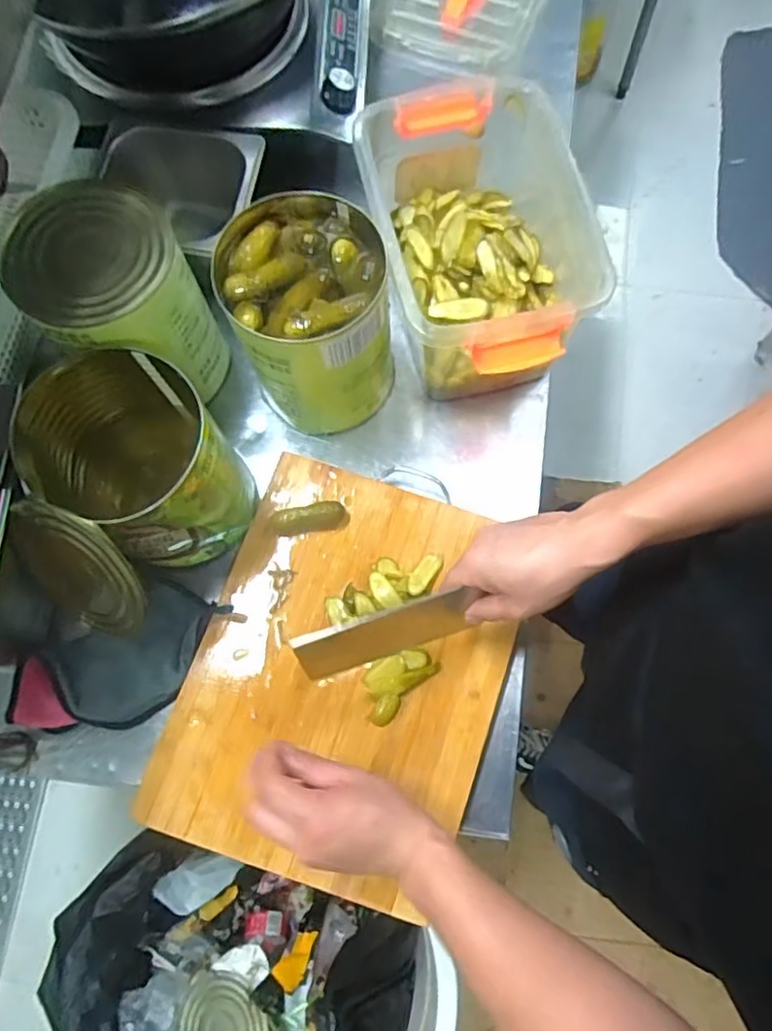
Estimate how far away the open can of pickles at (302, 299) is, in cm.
61.5
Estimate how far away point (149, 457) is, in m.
0.504
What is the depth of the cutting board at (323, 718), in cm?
60.9
